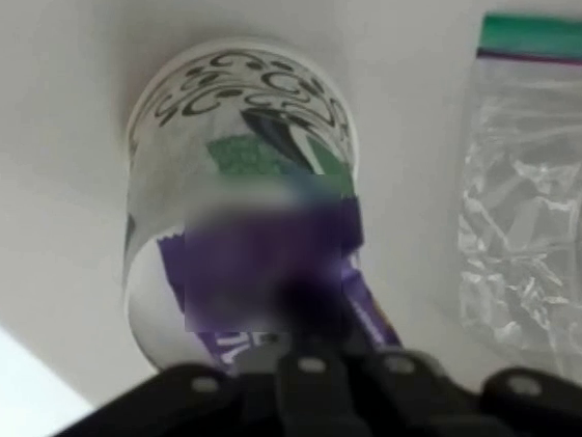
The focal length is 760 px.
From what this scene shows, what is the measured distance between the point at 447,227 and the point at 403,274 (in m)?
0.027

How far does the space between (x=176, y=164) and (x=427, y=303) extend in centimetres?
16.7

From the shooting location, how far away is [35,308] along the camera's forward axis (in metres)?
0.330

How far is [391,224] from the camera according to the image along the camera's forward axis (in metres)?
0.322

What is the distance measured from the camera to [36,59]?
11.19 inches

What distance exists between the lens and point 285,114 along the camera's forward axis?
23.2 centimetres

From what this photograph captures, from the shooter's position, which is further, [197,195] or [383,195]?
[383,195]

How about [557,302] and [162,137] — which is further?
[557,302]

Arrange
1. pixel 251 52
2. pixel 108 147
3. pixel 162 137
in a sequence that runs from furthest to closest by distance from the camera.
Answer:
pixel 108 147
pixel 251 52
pixel 162 137

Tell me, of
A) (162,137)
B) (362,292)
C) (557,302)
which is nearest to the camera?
(362,292)

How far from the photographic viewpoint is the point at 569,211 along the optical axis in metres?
0.319

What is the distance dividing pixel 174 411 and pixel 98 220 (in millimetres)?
216

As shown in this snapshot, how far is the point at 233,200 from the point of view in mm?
175

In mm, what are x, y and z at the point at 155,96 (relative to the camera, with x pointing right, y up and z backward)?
(-50, 45, -276)

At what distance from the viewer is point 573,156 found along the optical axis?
0.309m

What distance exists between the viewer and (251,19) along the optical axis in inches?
11.18

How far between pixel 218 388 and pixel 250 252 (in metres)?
0.051

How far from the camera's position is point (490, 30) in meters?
0.291

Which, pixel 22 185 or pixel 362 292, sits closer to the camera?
pixel 362 292

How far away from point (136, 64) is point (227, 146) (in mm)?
102

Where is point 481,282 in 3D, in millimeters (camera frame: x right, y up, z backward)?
(78, -27, -333)

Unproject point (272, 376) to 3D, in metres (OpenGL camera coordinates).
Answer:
(-0.003, -0.028, -0.133)

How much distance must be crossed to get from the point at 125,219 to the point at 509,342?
17.3 cm
